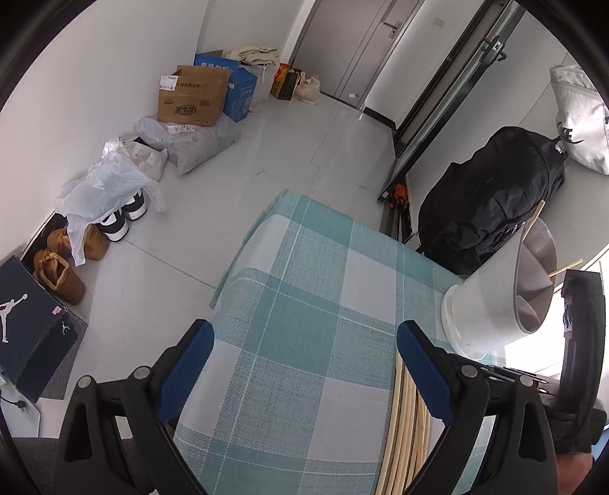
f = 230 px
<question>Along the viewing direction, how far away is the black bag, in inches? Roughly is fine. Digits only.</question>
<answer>14</answer>
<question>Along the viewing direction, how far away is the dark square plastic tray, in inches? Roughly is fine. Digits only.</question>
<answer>not found</answer>
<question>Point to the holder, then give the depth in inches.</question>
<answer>(491, 304), 7 inches</answer>
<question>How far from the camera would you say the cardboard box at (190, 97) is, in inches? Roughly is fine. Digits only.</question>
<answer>25</answer>
